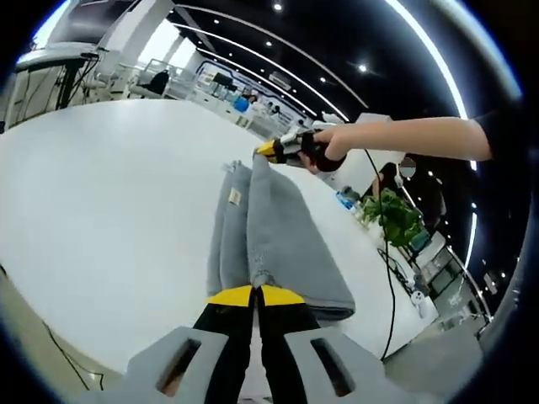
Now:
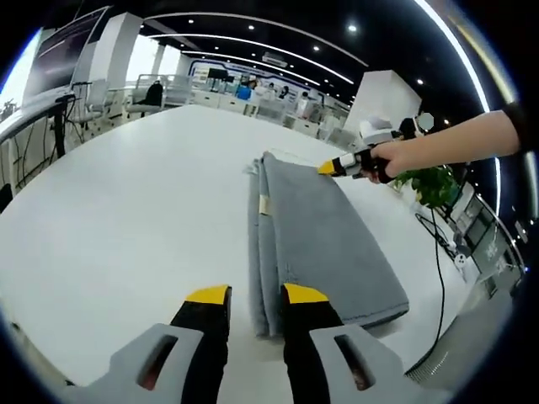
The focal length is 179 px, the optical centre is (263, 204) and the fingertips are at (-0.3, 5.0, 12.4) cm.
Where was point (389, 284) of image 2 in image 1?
[337, 284]
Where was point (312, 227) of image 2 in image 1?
[277, 225]
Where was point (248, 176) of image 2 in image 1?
[225, 173]
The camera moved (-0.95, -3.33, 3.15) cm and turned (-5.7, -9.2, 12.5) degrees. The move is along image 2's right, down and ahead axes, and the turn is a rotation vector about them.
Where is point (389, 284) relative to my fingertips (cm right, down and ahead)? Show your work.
Same point in image 1: (337, 284)
Lens distortion: too large to triangulate
Depth ≈ 15.4 cm
Right of the camera ≈ 14.6 cm
Down from the camera ≈ 9.2 cm
From the fingertips = (right, down, depth) − fingertips = (14.6, 9.2, 15.4) − (-0.3, 5.0, 12.4) = (14.9, 4.2, 3.0) cm
Would closing now pinch that exact spot? no
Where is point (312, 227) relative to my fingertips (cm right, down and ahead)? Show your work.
Same point in image 1: (277, 225)
Lens distortion: small
Corrected for the turn = (277, 225) rotated by (5.7, 9.2, -12.5) degrees = (309, 201)
Disparity in y = 201 − 227 = -26 px
Pixels from centre = 201 − 204 = -3 px
Depth = (focal length × move down − pixels from centre × move ahead) ÷ disparity = (179 × (-3.33) − (-3) × 3.15) ÷ (-26) = (-596.07 − (-9.45)) ÷ (-26) = -586.62 ÷ (-26) = 22.6 cm
Right of the camera ≈ 6.4 cm
Down from the camera ≈ 3.0 cm
From the fingertips = (right, down, depth) − fingertips = (6.4, 3.0, 22.6) − (-0.3, 5.0, 12.4) = (6.7, -2.0, 10.2) cm
Would closing now pinch that exact spot? no
